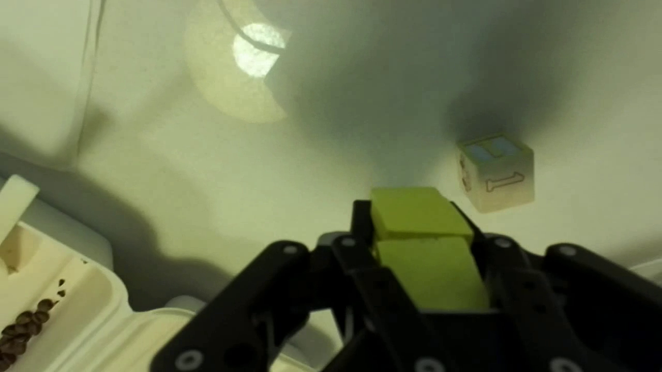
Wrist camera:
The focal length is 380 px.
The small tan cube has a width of 36 mm.
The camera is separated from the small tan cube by 190 mm.
